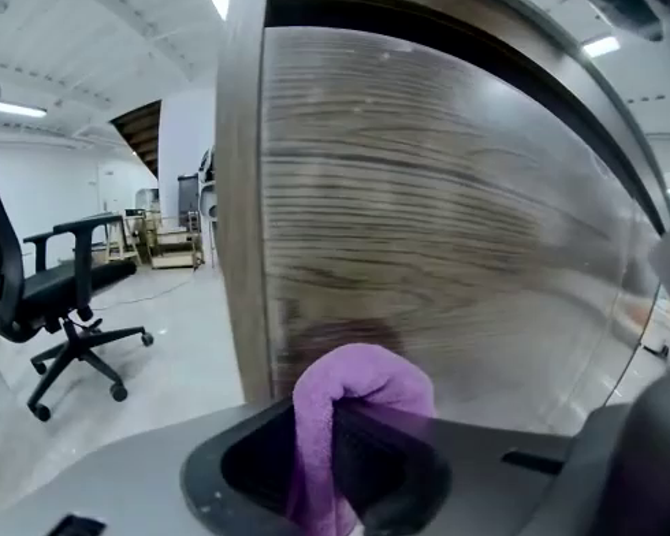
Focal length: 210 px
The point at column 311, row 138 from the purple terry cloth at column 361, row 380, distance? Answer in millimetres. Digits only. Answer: 101
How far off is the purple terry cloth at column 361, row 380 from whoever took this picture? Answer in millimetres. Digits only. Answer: 84
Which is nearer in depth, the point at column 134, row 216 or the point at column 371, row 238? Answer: point at column 371, row 238
